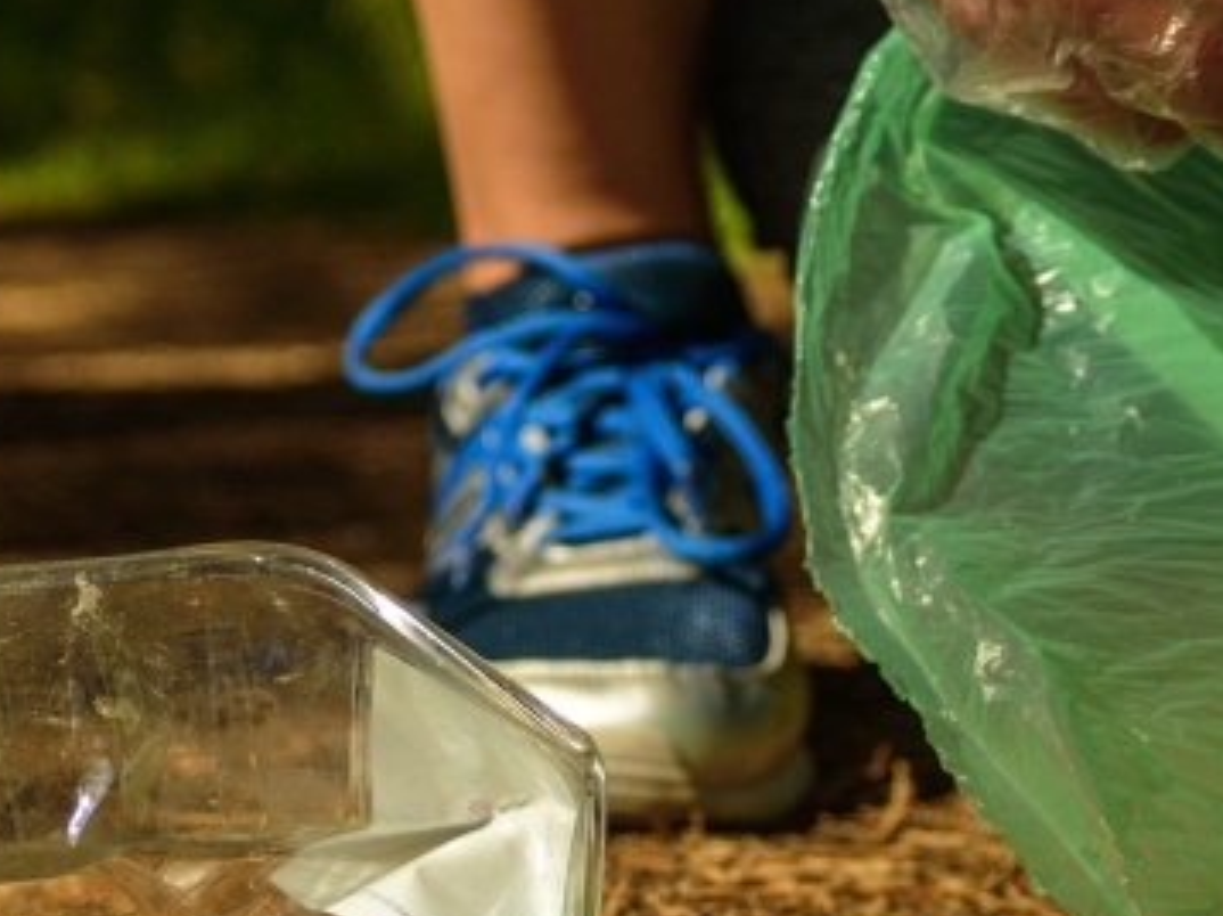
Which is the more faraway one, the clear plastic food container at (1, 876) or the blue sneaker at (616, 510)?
The blue sneaker.
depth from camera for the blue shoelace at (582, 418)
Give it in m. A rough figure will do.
0.97 m.
